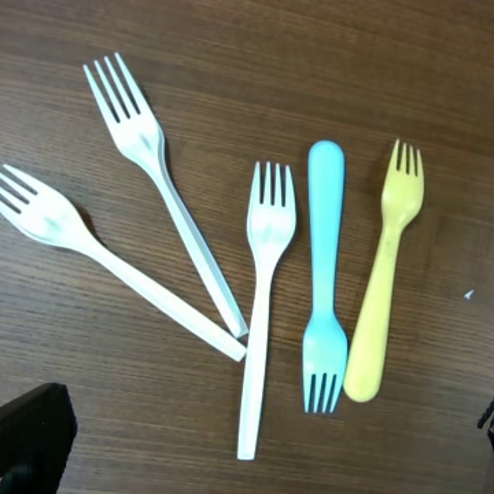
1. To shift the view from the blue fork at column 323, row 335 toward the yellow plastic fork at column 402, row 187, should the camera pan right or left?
right
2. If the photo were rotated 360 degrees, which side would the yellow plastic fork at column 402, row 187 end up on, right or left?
right
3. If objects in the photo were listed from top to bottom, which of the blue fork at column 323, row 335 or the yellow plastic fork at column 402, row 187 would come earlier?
the yellow plastic fork
